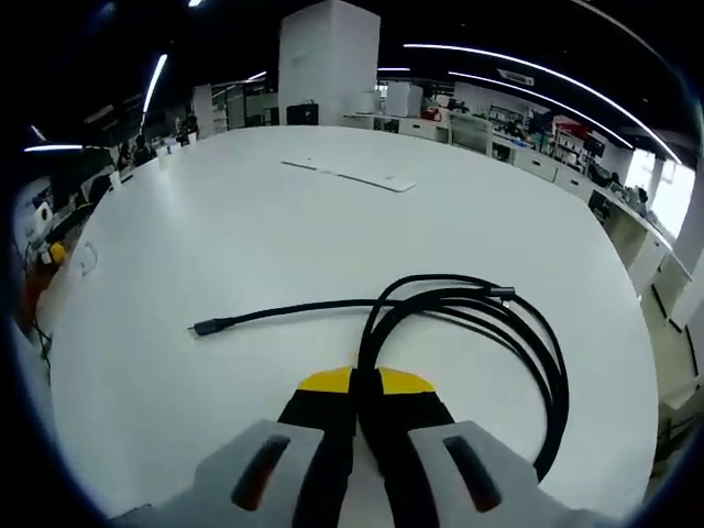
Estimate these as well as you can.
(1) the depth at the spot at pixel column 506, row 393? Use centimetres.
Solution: ~11.7 cm.
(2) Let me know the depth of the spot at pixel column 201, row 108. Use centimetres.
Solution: ~439.4 cm.
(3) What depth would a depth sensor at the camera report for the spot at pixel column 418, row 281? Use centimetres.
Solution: ~19.6 cm.
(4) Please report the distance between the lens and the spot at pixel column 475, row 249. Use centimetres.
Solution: ~24.0 cm.
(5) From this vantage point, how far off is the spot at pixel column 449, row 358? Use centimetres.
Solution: ~14.1 cm.
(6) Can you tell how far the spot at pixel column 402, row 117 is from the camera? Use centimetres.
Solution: ~204.0 cm.
